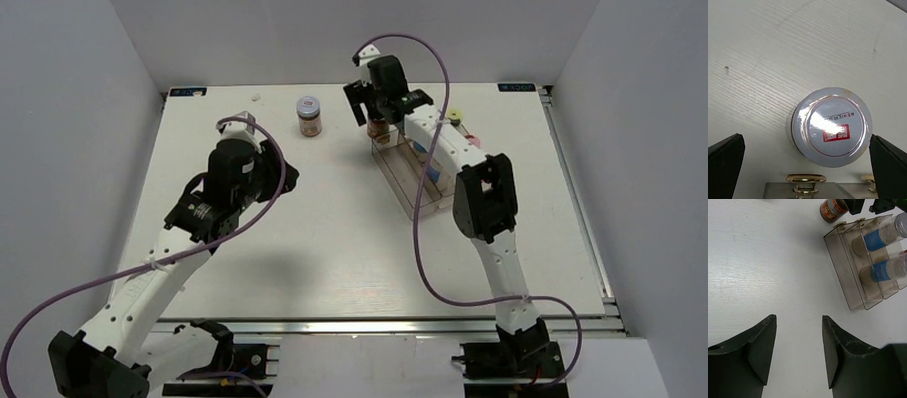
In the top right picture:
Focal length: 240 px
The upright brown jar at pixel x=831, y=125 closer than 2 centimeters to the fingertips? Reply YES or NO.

NO

